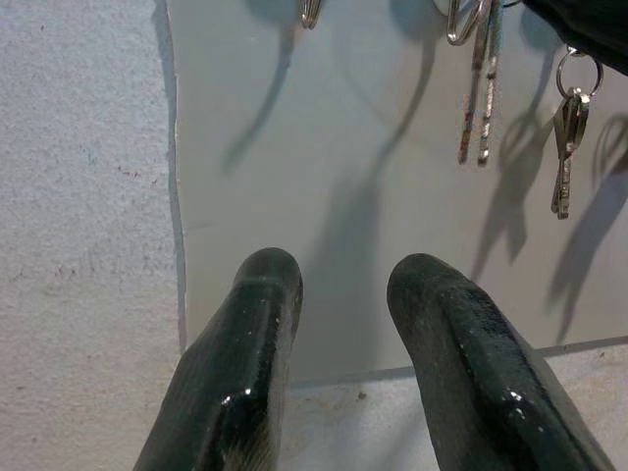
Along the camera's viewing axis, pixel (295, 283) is 9.2 centimetres out.
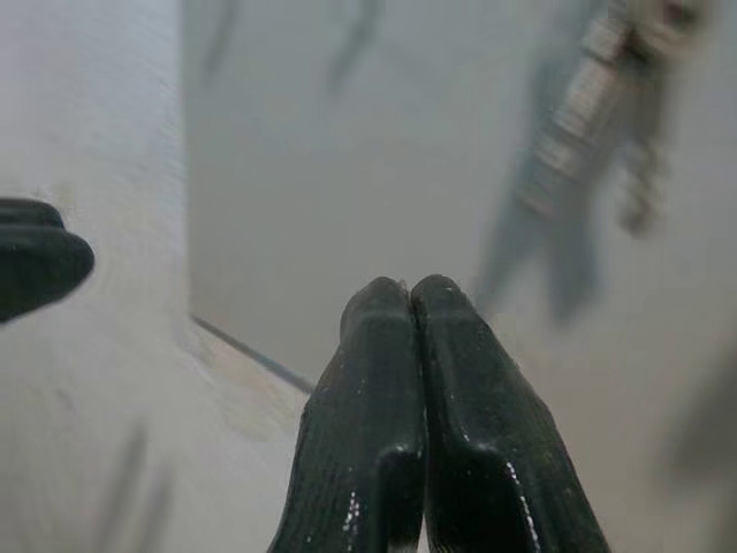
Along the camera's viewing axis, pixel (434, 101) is 13.4 centimetres out.
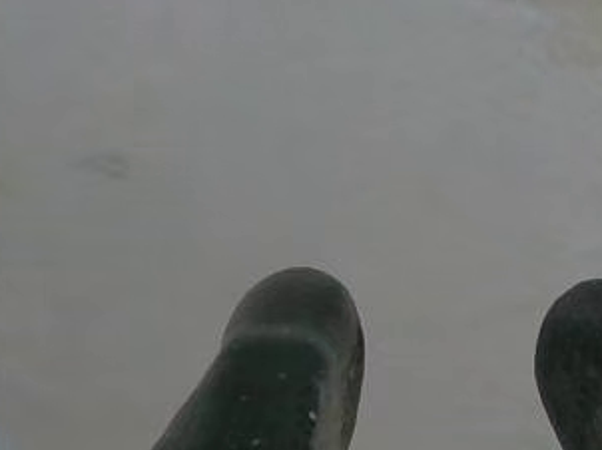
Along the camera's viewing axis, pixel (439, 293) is 47.3 centimetres out.
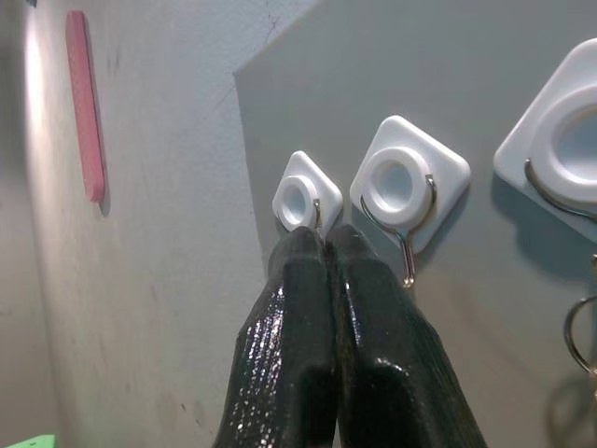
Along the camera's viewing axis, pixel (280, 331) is 6.2 centimetres out.
